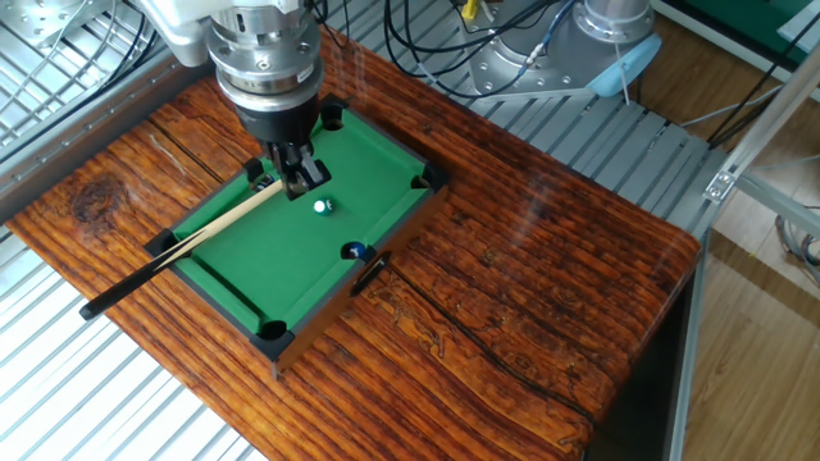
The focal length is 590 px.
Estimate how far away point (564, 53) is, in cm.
90.6
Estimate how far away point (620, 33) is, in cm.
82.2
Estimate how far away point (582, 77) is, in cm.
90.7
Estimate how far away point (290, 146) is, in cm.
54.1
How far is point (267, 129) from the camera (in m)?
0.517
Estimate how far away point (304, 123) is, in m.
0.526
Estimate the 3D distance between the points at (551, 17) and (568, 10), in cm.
2.6
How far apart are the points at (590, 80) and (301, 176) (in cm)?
53.1
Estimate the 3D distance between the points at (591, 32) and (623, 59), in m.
0.062
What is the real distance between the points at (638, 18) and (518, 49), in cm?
22.8
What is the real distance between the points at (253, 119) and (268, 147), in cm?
7.5
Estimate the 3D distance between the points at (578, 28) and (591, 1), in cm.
4.9
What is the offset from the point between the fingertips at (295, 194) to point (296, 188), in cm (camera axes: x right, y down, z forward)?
1.4, -0.1, -6.5
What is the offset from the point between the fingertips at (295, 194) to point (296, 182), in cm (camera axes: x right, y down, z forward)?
1.6, -0.6, -7.8
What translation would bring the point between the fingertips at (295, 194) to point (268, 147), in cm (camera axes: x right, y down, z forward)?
-1.3, -4.1, -7.2
